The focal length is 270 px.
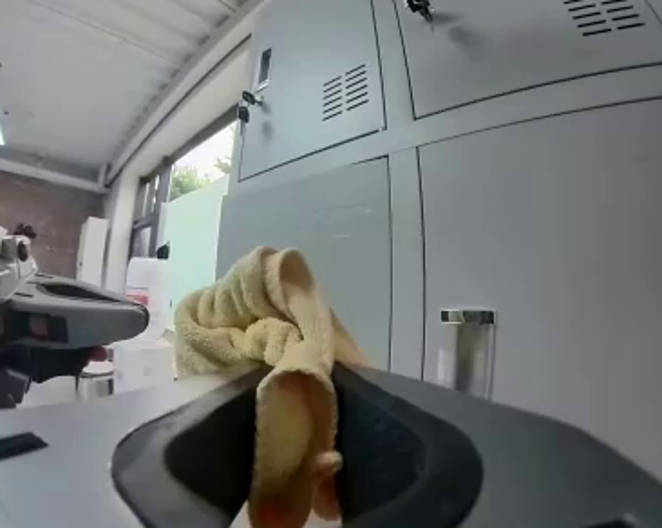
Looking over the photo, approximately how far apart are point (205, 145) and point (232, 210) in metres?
2.275

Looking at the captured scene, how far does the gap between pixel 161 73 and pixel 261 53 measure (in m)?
2.212

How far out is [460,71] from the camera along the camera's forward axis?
0.216 meters

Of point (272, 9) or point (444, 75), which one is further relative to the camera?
point (272, 9)

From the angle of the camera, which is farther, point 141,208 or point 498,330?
point 141,208

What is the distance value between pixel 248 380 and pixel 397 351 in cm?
17.9

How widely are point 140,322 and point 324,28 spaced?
0.461m

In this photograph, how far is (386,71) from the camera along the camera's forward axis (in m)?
0.265

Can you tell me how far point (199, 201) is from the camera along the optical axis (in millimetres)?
2149

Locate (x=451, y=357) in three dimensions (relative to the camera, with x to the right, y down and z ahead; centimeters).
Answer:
(9.8, 7.7, 21.3)

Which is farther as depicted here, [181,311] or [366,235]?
[366,235]

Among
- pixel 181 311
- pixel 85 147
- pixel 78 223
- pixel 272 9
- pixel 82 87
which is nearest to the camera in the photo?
pixel 181 311

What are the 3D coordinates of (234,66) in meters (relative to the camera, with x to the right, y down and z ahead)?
(-0.623, -1.299, 1.438)

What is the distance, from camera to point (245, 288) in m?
0.110

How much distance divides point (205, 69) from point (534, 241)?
221.3 centimetres

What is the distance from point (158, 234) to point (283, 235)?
2.888m

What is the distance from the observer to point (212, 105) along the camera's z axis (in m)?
1.848

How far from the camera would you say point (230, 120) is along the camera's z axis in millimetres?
1921

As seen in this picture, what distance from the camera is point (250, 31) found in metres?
1.269

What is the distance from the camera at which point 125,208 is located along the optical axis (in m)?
3.055

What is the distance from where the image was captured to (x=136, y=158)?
2646 mm

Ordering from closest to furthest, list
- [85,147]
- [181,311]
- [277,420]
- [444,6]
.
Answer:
1. [277,420]
2. [181,311]
3. [444,6]
4. [85,147]

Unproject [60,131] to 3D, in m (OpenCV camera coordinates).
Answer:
(-3.359, -1.564, 2.183)
